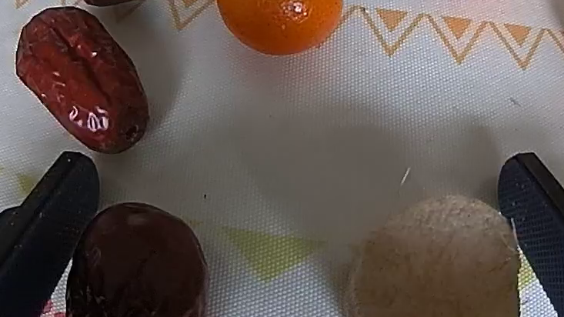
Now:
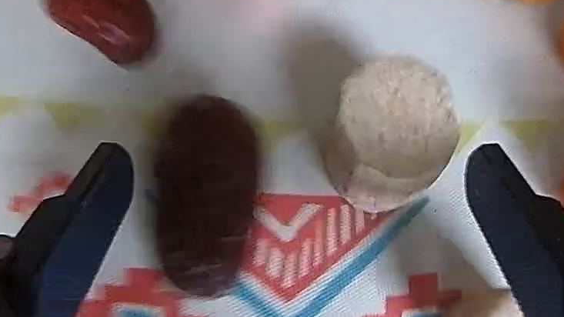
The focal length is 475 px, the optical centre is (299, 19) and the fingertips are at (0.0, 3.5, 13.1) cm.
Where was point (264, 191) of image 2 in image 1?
out of view
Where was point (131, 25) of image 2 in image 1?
[110, 101]
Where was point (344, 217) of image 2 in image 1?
out of view
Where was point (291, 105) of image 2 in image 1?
[309, 217]
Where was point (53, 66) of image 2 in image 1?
[30, 134]
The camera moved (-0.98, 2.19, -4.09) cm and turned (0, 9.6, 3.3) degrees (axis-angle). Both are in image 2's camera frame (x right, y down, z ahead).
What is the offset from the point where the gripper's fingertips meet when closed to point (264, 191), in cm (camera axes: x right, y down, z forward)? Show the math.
Same point in image 1: out of view, so can't triangulate
Depth ≈ 13.1 cm
Right of the camera ≈ -1.0 cm
Down from the camera ≈ 5.0 cm
From the fingertips = (right, down, depth) − fingertips = (-1.0, 5.0, 13.1) − (0.0, 3.5, 13.1) = (-1.0, 1.5, 0.0) cm
Is that point where the fingertips would close? maybe
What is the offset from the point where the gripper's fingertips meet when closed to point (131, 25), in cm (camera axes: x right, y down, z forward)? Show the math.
Same point in image 1: (110, 101)
Lens distortion: significant, but it mostly cancels in the depth
With the camera's turn undone = (110, 101) rotated by (0, -9.6, -3.3) degrees = (16, 122)
Parallax in x = 16 − 131 = -115 px
Pixels from centre = 16 − 299 = -283 px
Depth = (focal length × move right − pixels from centre × move ahead) / parallax = (475 × (-0.98) − (-283) × (-4.09)) / (-115) = (-465.5 − 1157.47) / (-115) = -1622.97 / (-115) = 14.1 cm
Right of the camera ≈ -5.3 cm
Down from the camera ≈ 0.2 cm
From the fingertips = (right, down, depth) − fingertips = (-5.3, 0.2, 14.1) − (0.0, 3.5, 13.1) = (-5.3, -3.3, 1.0) cm
Is that point where the fingertips would close? no
